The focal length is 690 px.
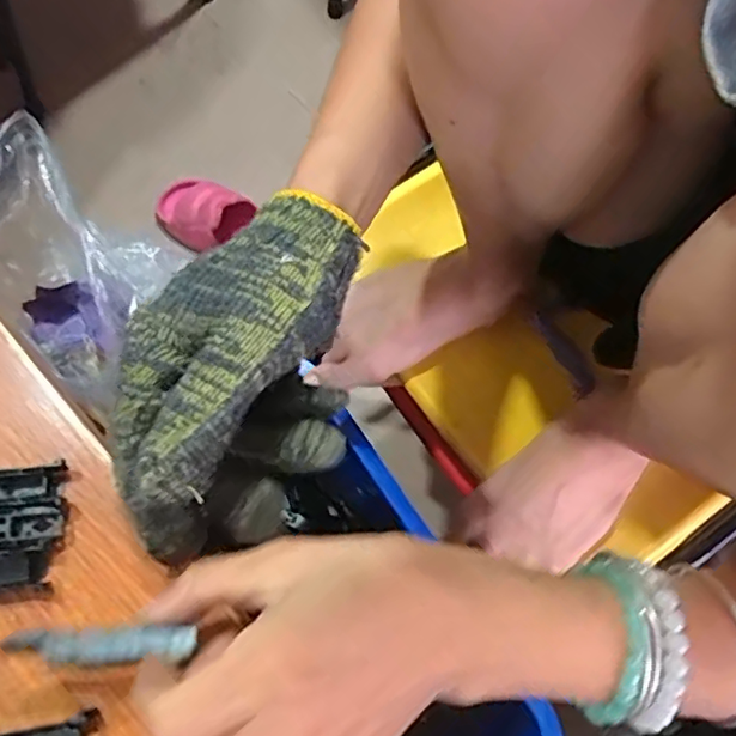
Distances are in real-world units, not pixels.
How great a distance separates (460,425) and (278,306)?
0.956 feet

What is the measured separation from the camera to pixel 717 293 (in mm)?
230

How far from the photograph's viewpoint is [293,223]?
0.863ft

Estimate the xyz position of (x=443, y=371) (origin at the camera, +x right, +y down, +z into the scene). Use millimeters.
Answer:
(56, 3, 519)

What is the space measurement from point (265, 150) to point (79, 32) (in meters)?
0.339

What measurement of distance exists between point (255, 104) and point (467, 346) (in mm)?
816

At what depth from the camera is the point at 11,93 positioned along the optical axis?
967 mm

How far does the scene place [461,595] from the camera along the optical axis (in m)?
0.224

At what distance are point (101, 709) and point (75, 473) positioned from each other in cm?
9.1

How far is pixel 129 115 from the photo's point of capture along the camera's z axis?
3.522ft

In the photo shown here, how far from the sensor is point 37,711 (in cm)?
24.6

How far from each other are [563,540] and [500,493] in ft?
0.164

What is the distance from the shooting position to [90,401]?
85.6 cm

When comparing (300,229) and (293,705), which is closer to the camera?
(293,705)

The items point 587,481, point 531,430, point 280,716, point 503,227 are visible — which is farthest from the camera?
point 531,430

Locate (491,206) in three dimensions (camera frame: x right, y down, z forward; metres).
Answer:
(0.062, -0.082, 0.356)

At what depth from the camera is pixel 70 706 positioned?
0.815 feet

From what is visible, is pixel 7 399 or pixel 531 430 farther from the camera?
pixel 531 430

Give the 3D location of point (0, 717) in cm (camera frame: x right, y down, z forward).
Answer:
(-13.7, 13.0, 24.4)

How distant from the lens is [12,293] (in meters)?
0.835

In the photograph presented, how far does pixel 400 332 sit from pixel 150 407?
278mm

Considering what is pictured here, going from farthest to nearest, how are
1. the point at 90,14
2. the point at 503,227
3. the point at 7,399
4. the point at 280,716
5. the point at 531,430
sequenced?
the point at 90,14
the point at 531,430
the point at 503,227
the point at 7,399
the point at 280,716

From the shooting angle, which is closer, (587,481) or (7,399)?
(7,399)
